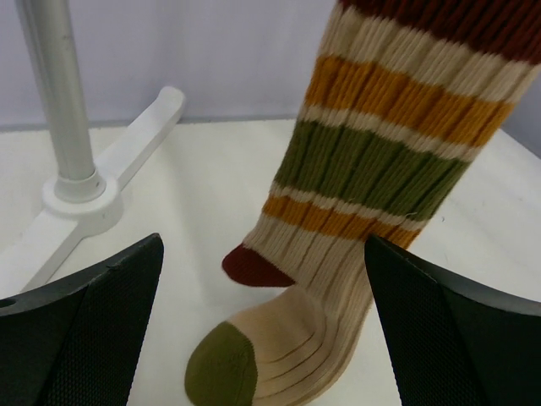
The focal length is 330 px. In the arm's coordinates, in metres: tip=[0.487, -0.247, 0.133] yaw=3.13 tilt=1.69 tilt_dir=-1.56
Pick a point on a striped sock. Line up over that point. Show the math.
Striped sock: pixel (418, 79)
Going straight down, the gripper lands at: (263, 245)
Error right in the picture ≈ 0.031 m
Error up in the picture ≈ -0.001 m
Picture right, in the arm's axes = (cos(yaw), sin(yaw)) = (cos(3.13), sin(3.13)) = (-1.000, 0.012)
Picture up, in the arm's axes = (-sin(yaw), cos(yaw)) = (-0.012, -1.000)
Move = error right · picture right + error up · picture up = 0.031 · (-1.000, 0.012) + (-0.001) · (-0.012, -1.000) = (-0.031, 0.001) m
New position = tip + move = (0.487, -0.247) + (-0.031, 0.001) = (0.456, -0.246) m
Length of the move = √((-0.031)² + 0.001²) = 0.031 m
Lined up to begin with (within 0.02 m)? 0.031 ≥ 0.02, so no
